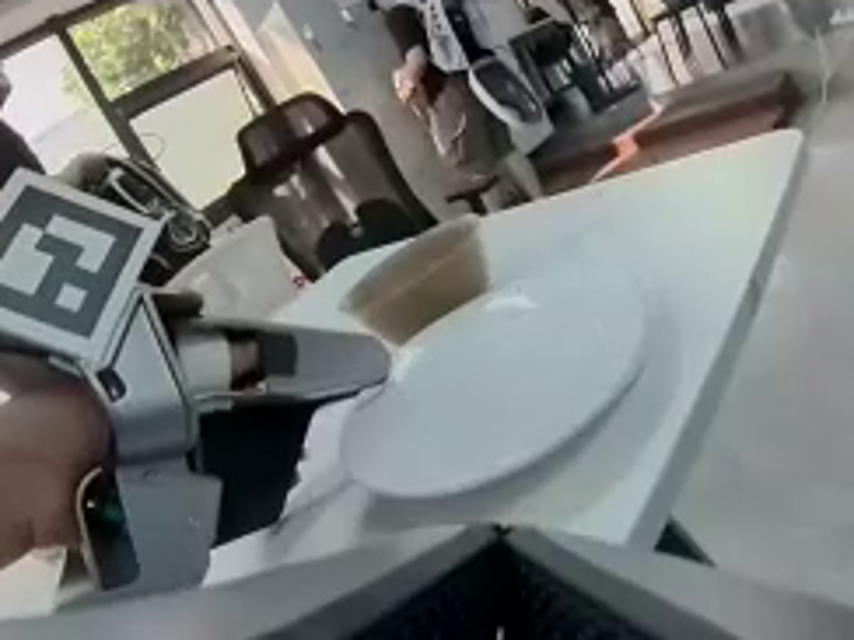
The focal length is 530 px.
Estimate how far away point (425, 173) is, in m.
3.081
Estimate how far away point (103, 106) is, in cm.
253.6
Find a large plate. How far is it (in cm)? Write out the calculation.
Pixel: (537, 361)
Endpoints: (349, 468), (643, 305)
Apparent span = √((643 - 349)² + (468 - 305)²) = 336 px
Physical span ≈ 16.0 cm
Depth = focal length × physical span / apparent span = 530 × 16.0 / 336 = 25.2 cm
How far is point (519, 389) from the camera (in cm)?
23.4
